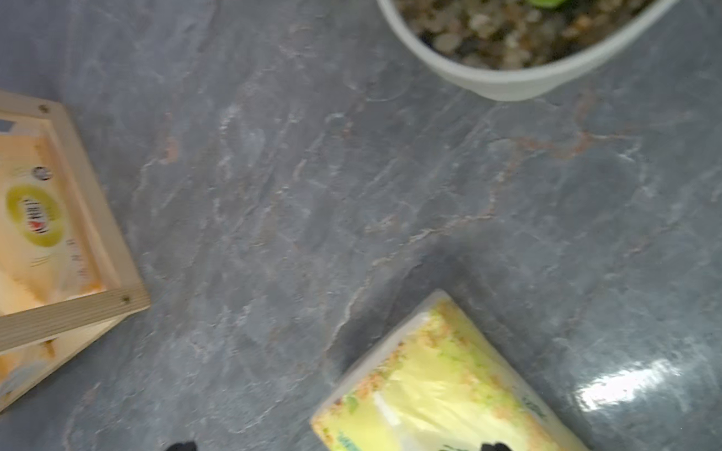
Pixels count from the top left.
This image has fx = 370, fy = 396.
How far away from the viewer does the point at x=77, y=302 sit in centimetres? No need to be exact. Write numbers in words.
twenty-four centimetres
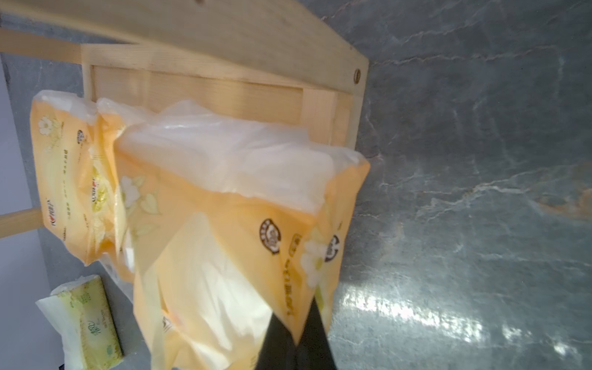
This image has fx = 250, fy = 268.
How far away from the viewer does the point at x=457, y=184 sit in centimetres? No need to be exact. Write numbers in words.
thirteen centimetres
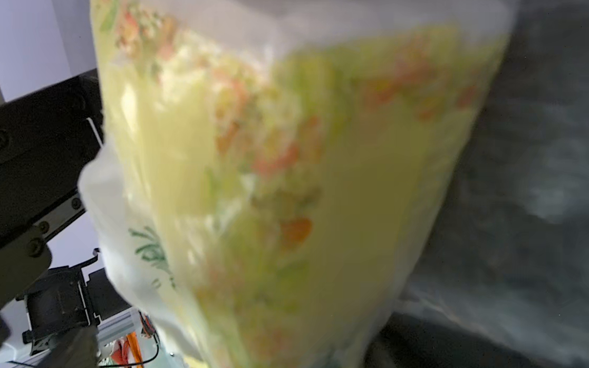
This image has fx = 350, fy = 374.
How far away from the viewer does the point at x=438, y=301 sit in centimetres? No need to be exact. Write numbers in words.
nine centimetres
